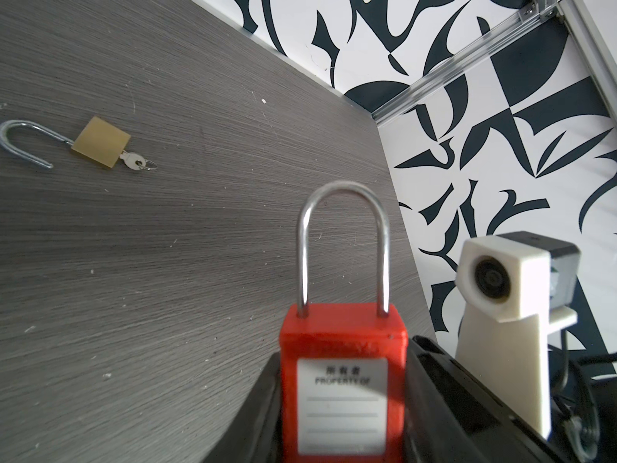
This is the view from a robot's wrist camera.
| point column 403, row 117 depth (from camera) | 0.707m |
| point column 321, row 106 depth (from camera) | 0.520m |
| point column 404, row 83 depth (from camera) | 0.654m |
